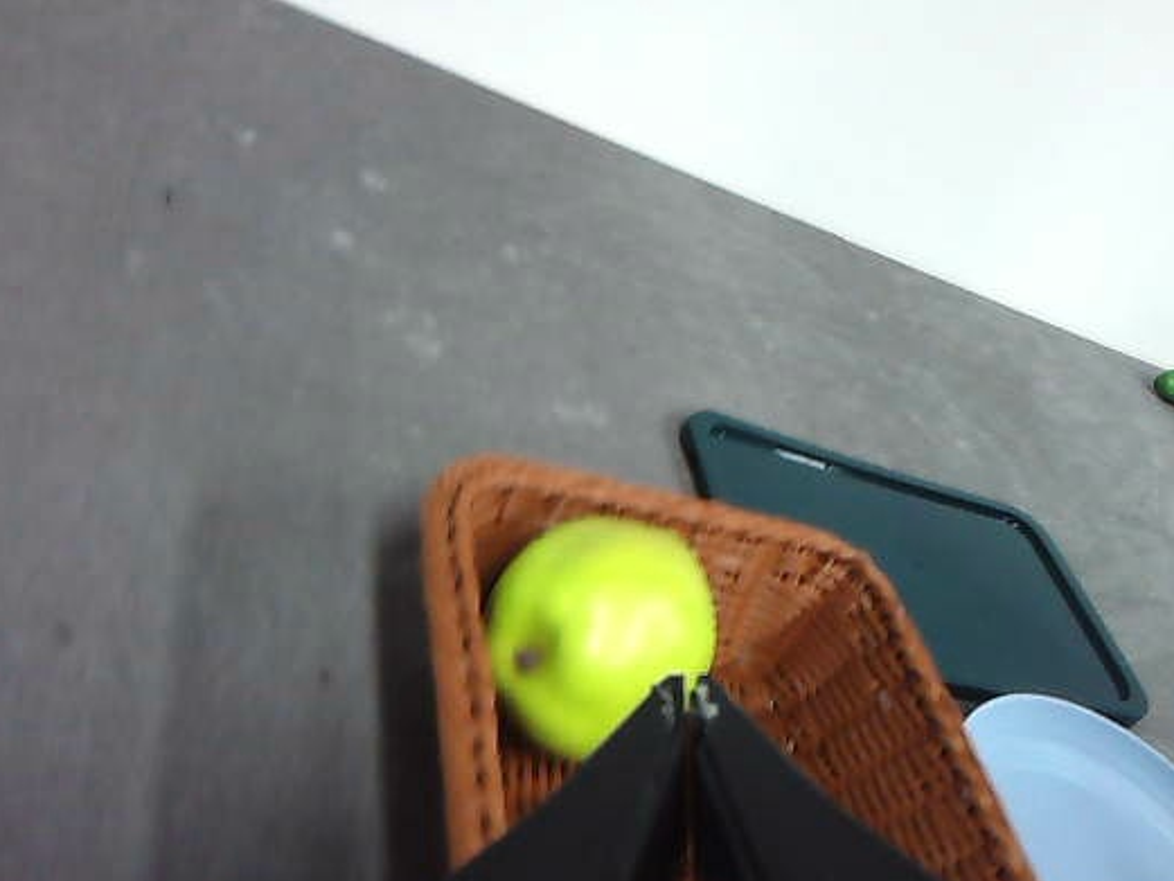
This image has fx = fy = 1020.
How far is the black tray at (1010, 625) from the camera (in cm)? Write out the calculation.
Real size ≈ 24.9 cm
Opposite edges: (775, 432), (1136, 720)
Size in the image = √((1136 - 775)² + (720 - 432)²) = 462 px
Depth = focal length · real size / size in the image = 1020 · 24.9 / 462 = 55.0 cm
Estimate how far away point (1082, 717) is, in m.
0.493
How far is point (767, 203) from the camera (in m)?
0.862
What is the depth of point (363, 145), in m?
0.590
